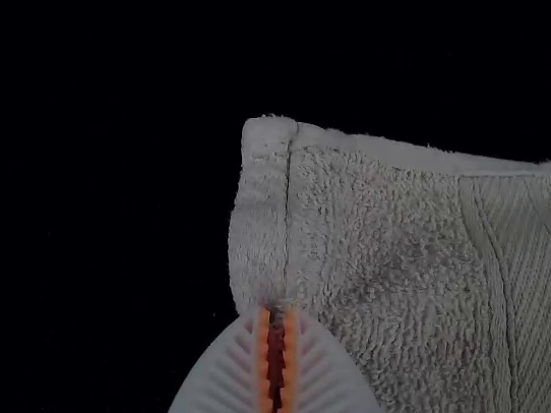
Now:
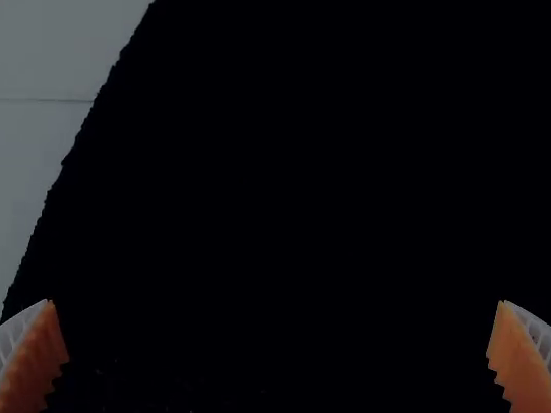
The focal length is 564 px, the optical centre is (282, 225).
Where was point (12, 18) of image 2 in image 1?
out of view
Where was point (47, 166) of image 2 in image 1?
out of view
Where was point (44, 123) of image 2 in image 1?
out of view
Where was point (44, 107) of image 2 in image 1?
out of view
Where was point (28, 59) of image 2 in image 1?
out of view
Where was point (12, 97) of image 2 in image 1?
out of view
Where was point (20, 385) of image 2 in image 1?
on the gripper
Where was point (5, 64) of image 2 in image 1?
out of view
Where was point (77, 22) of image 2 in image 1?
out of view
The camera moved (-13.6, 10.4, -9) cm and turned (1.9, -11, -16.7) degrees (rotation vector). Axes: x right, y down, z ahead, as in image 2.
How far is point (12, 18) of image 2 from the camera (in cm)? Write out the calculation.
Same point in image 1: out of view, so can't triangulate
Depth by eye ≈ 35.1 cm
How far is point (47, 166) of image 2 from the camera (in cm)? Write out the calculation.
Same point in image 1: out of view, so can't triangulate
Depth by eye ≈ 27.7 cm
